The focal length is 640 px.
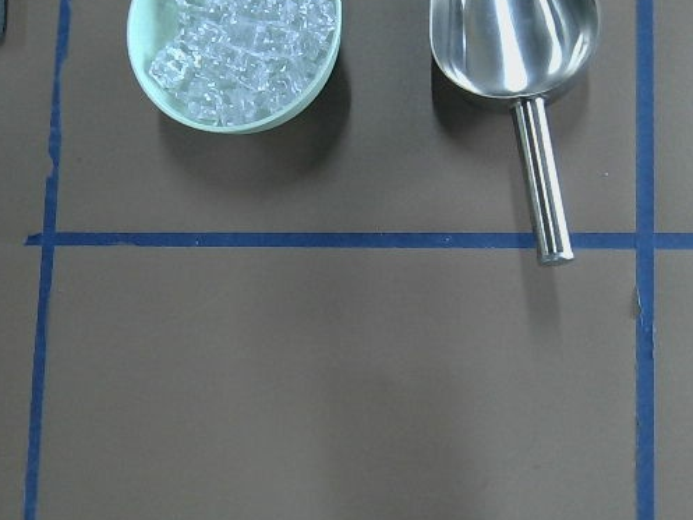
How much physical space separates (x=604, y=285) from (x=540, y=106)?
115 mm

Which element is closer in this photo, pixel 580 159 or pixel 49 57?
pixel 580 159

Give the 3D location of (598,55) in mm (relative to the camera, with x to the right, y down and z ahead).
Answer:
(157, -128, 399)

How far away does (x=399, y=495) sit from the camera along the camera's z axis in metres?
0.400

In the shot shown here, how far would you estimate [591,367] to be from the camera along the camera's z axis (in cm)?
38.4

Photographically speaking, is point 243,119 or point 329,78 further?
point 329,78

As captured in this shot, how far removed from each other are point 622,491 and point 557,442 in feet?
0.150

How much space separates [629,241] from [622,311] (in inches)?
1.67

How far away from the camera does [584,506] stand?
14.88 inches

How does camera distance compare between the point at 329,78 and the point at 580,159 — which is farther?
the point at 329,78

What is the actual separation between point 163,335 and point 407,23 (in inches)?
10.44

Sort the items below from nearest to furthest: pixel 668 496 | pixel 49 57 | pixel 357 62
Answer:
pixel 668 496, pixel 357 62, pixel 49 57

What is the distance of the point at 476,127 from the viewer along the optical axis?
0.411m

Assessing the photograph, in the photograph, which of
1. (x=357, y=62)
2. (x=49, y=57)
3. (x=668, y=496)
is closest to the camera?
(x=668, y=496)

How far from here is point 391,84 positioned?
1.393ft

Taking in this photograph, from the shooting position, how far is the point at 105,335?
45.0 cm

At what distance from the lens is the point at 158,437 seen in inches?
17.14

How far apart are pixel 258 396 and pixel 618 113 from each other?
0.951 feet

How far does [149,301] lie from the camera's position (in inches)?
17.53

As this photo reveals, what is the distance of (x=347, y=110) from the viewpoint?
429mm

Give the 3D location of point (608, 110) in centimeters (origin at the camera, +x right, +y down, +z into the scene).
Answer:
(16.2, -9.2, 39.5)

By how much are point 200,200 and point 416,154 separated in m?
0.150

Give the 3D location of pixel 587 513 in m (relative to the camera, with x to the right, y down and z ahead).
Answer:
(0.143, 0.151, 0.377)
